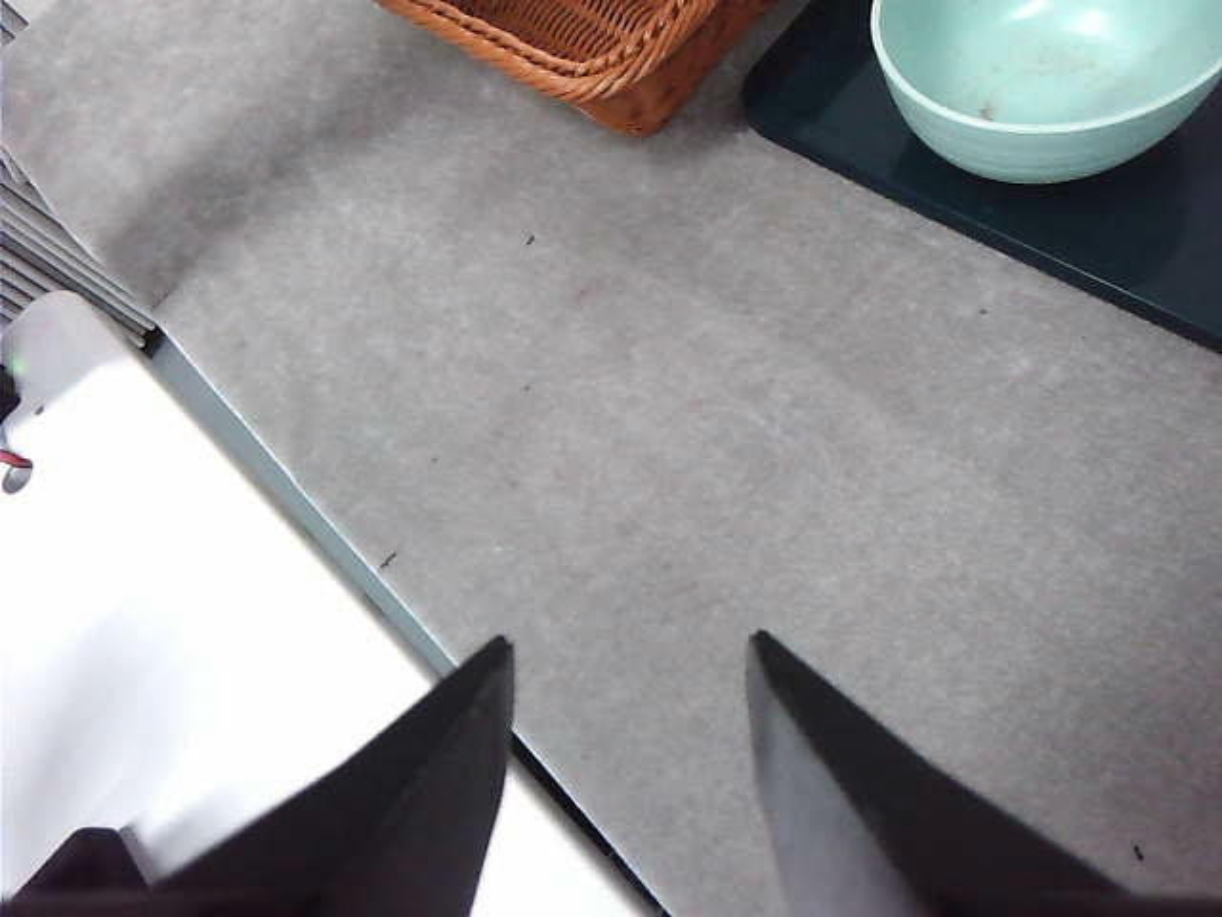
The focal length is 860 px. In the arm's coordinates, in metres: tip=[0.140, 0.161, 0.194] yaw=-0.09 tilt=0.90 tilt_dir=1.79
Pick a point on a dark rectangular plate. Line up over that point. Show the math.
Dark rectangular plate: at (1131, 234)
Going straight down, the gripper lands at: (819, 793)
Offset right in the picture ≈ 0.127 m
Offset up in the picture ≈ 0.181 m
Picture right, in the arm's axes = (cos(yaw), sin(yaw)) = (cos(-0.09), sin(-0.09)) = (0.996, -0.090)
Picture up, in the arm's axes = (-sin(yaw), cos(yaw)) = (0.090, 0.996)
Move = offset right × picture right + offset up × picture up = 0.127 × (0.996, -0.090) + 0.181 × (0.090, 0.996) = (0.143, 0.169) m
Goal = tip + move = (0.140, 0.161) + (0.143, 0.169) = (0.283, 0.330) m
Distance to move = √(0.143² + 0.169²) = 0.221 m
Already lined up (within 0.02 m)? 0.221 ≥ 0.02, so no
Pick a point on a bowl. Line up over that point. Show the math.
Bowl: at (1024, 90)
Going straight down, the gripper lands at: (819, 793)
Offset right in the picture ≈ 0.105 m
Offset up in the picture ≈ 0.256 m
Picture right, in the arm's axes = (cos(yaw), sin(yaw)) = (cos(-0.09), sin(-0.09)) = (0.996, -0.090)
Picture up, in the arm's axes = (-sin(yaw), cos(yaw)) = (0.090, 0.996)
Move = offset right × picture right + offset up × picture up = 0.105 × (0.996, -0.090) + 0.256 × (0.090, 0.996) = (0.128, 0.246) m
Goal = tip + move = (0.140, 0.161) + (0.128, 0.246) = (0.268, 0.407) m
Distance to move = √(0.128² + 0.246²) = 0.277 m
Already lined up (within 0.02 m)? 0.277 ≥ 0.02, so no
